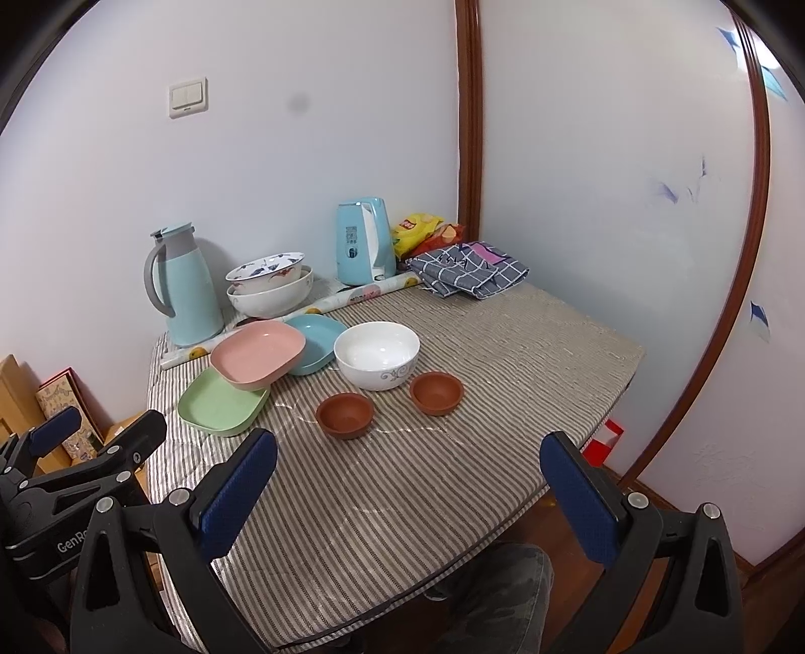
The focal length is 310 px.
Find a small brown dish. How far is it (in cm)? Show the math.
Position in the image: (437, 394)
Edge pixels: (410, 393), (464, 393)
Span in pixels = 464 − 410 = 54 px
True span ≈ 7.2 cm
Depth = focal length × true span ÷ span in pixels = 310 × 7.2 ÷ 54 = 41.3 cm
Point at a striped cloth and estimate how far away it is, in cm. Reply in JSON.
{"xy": [353, 527], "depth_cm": 27.3}
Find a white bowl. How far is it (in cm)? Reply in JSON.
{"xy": [376, 355], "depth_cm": 47.8}
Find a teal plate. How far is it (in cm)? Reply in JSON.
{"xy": [320, 330], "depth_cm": 55.3}
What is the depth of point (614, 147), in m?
0.521
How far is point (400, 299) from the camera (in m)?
0.677
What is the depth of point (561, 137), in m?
0.620
